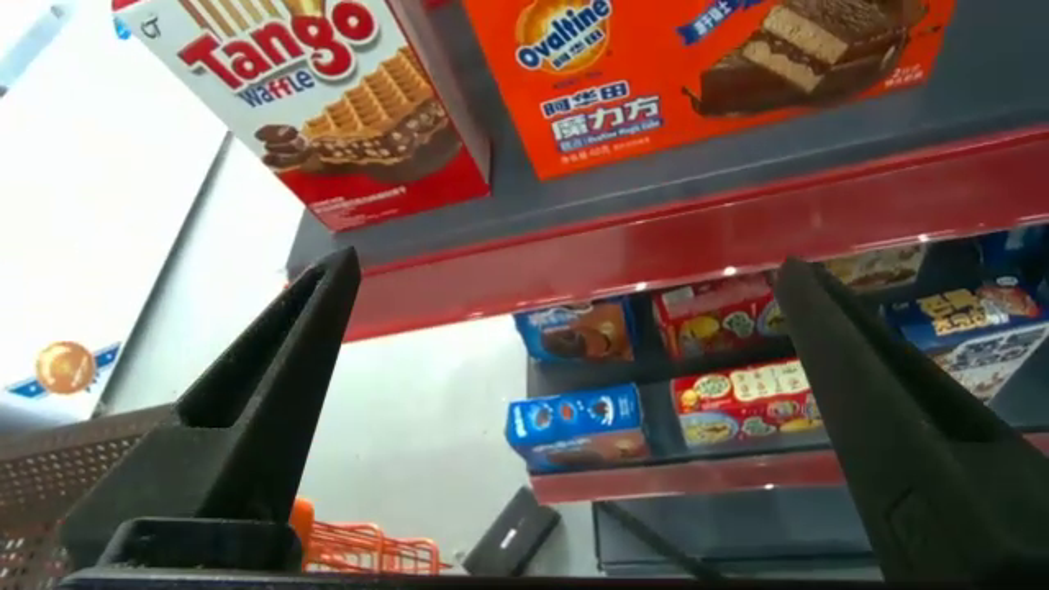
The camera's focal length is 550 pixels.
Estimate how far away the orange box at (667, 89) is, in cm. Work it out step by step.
Real span ≈ 16.7 cm
Edge pixels: (502, 89), (895, 89)
Apparent span = 895 − 502 = 393 px
Distance = focal length × real span / apparent span = 550 × 16.7 / 393 = 23.4 cm
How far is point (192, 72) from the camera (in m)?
0.22
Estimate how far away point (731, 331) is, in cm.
57.5
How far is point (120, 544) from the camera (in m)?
0.06
